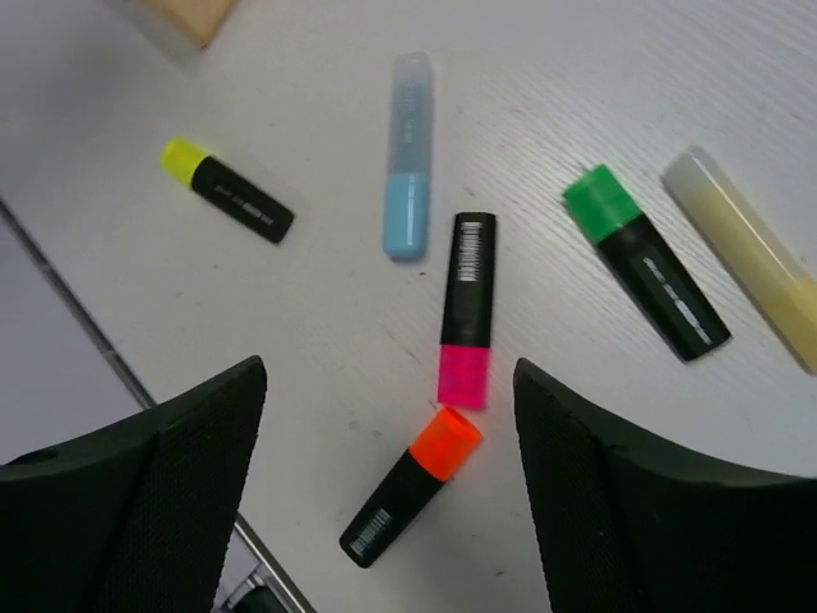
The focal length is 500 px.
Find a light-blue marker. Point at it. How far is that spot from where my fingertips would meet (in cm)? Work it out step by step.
Where the fingertips would meet: pixel (387, 370), depth ~ 14.9 cm
Light-blue marker: pixel (412, 95), depth ~ 28.9 cm
Ahead = object depth - fingertip depth = 28.9 - 14.9 = 14.0 cm
Right of the fingertips ~ 0.9 cm
Down from the fingertips ~ -14.3 cm
Distance = sqrt(ahead**2 + right**2 + down**2) = sqrt(14.0**2 + 0.9**2 + (-14.3)**2) = 20.0 cm
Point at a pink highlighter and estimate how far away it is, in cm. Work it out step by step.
Position in the image: (469, 290)
Opposite edges: (461, 406), (474, 212)
Size in pixels = sqrt((474 - 461)**2 + (406 - 212)**2) = 194 px
Physical size ~ 10.5 cm
Distance = focal length * physical size / size in pixels = 500 * 10.5 / 194 = 27.1 cm
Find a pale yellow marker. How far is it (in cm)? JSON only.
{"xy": [772, 277], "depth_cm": 22.3}
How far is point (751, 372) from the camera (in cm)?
23.7
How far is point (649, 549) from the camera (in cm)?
6.6
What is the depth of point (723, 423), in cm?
24.0
